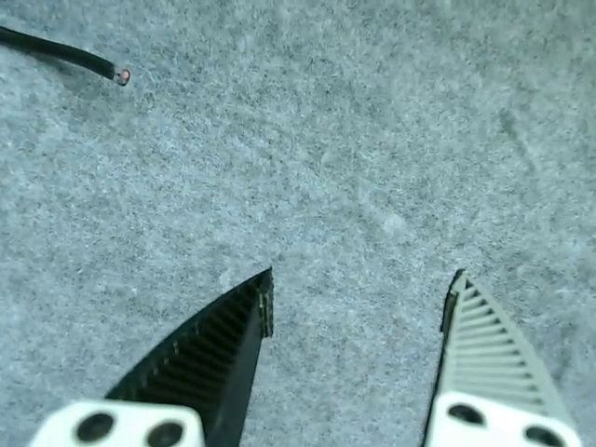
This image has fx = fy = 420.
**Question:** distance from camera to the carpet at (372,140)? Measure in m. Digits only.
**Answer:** 0.173

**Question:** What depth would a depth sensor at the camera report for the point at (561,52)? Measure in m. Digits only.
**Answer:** 0.168

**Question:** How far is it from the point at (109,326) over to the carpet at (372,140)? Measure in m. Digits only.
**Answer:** 0.142

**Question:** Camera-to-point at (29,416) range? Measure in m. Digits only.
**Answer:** 0.201

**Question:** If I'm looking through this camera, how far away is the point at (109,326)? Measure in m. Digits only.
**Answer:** 0.190

